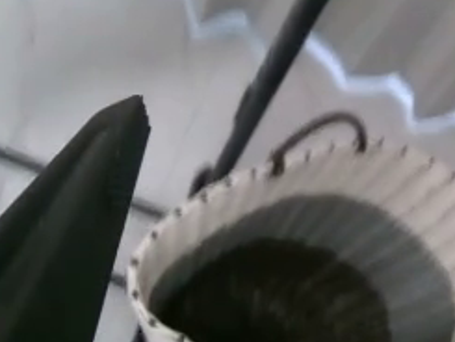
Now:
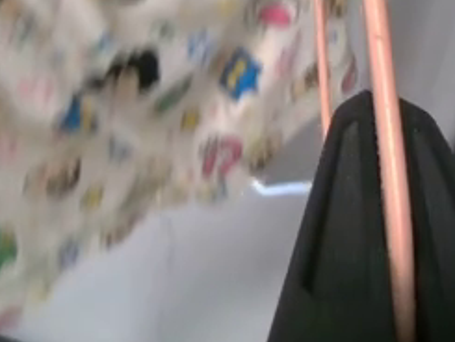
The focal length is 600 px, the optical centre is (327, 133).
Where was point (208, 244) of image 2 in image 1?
[74, 24]
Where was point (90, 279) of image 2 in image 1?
out of view
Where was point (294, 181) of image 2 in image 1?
out of view
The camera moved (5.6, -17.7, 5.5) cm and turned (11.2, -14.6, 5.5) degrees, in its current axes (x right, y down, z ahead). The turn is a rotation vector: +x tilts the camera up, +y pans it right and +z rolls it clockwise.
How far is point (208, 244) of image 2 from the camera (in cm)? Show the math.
In image 1: (74, 24)
Lens distortion: small
With the camera's turn undone = (74, 24) rotated by (-11.2, 14.6, -5.5) degrees = (239, 162)
Parallax in y = 162 - 244 = -82 px
Pixels from centre = 162 - 133 = 29 px
Depth = (focal length · move down - pixels from centre · move ahead) / parallax = (600 · (-17.7) - 29 · 5.5) / (-82) = (-10620 - 159.5) / (-82) = -10779.5 / (-82) = 131.5 cm
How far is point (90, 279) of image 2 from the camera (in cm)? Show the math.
In image 1: out of view, so can't triangulate
Depth ≈ 120.1 cm
